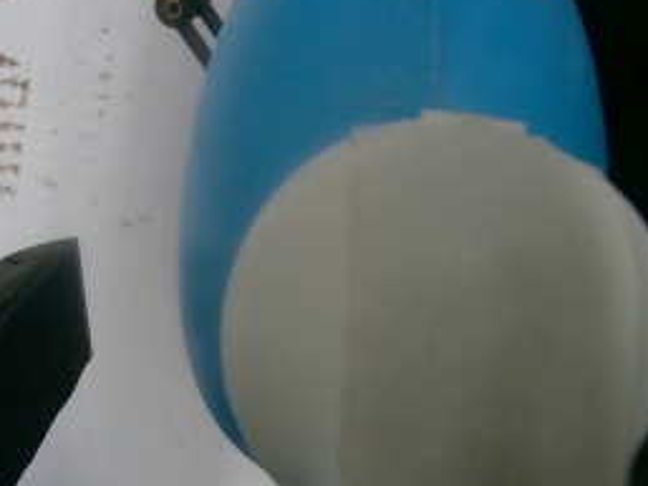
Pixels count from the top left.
**Which sits in front relative to the camera, point (21, 343) or point (117, 300)?**
Point (21, 343).

**Estimate the distance between the camera and point (119, 86). Roughly is fine.**
269 mm.

**Say whether point (293, 107) sits closer to the lens than point (86, 444) does. Reply YES or NO.**
YES.

**checking depth order, point (142, 230) or point (268, 41) nearer the camera?**
Point (268, 41).

